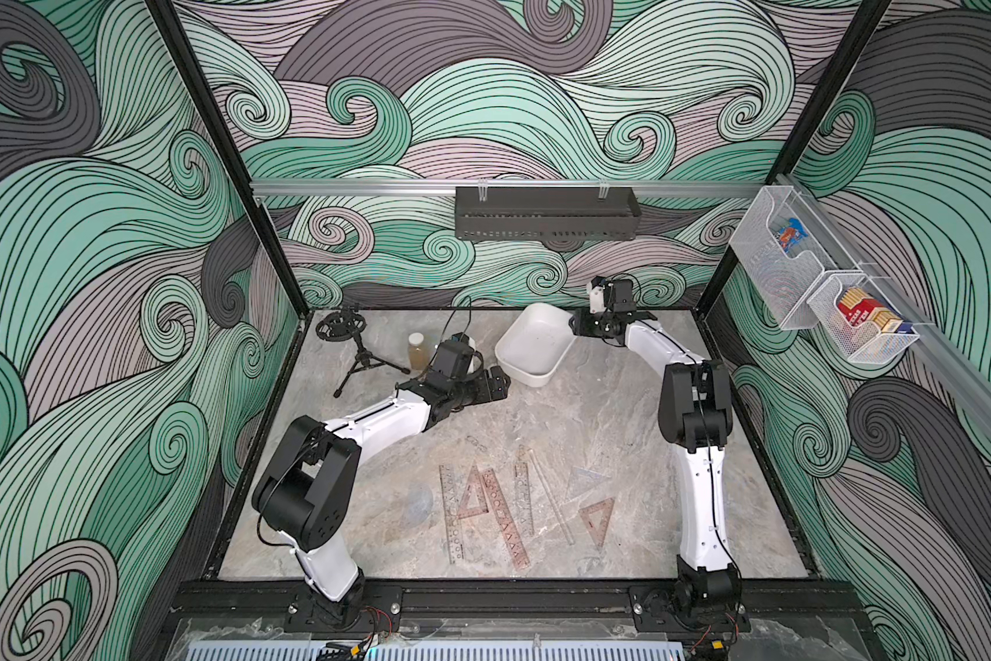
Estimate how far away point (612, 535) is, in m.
0.83
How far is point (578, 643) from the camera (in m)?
0.71
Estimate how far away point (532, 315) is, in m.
1.17
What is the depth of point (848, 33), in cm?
75.3
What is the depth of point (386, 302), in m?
1.26
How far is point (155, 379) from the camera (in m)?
0.72
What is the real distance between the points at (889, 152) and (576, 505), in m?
0.84
